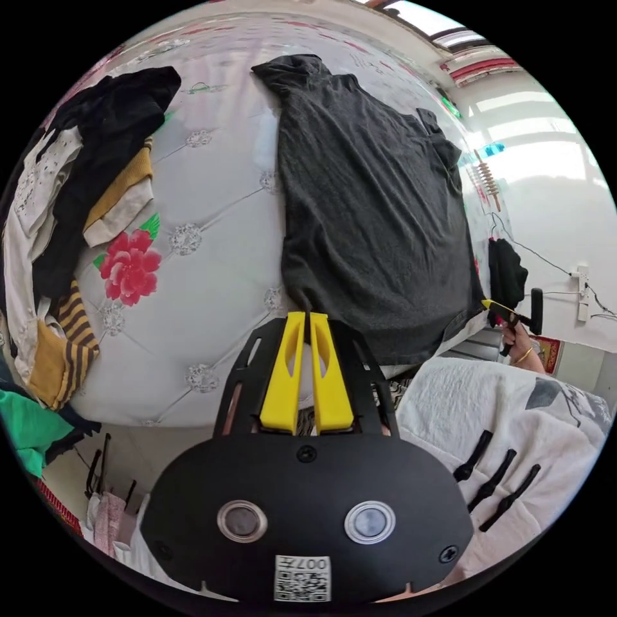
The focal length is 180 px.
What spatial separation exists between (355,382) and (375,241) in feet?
0.72

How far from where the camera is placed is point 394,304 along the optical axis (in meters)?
0.27

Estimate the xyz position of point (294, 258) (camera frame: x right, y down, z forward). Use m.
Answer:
(-0.019, -0.061, 0.193)

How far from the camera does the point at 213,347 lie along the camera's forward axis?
16.9 centimetres

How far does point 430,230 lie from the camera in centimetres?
29.3

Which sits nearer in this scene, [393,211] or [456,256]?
[393,211]

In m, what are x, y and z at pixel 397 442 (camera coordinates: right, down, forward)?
(0.029, 0.043, 0.048)

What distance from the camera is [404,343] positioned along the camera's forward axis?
276mm

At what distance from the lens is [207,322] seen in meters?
0.17

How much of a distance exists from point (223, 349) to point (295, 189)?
7.81 inches

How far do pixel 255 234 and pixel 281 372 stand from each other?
155mm

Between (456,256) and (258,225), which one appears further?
(456,256)

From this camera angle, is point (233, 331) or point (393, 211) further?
point (393, 211)

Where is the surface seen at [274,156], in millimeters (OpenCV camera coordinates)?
(-45, -196, 172)

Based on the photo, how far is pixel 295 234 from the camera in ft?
0.63

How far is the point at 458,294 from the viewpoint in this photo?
35.7cm

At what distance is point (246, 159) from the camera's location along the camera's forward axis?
0.16 meters

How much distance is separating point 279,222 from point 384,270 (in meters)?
0.16

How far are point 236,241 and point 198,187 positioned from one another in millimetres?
80

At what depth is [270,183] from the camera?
17.6 cm

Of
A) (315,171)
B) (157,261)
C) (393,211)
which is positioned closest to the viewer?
(157,261)

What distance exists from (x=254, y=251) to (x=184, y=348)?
12.6cm

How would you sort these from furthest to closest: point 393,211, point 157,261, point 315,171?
point 393,211
point 315,171
point 157,261
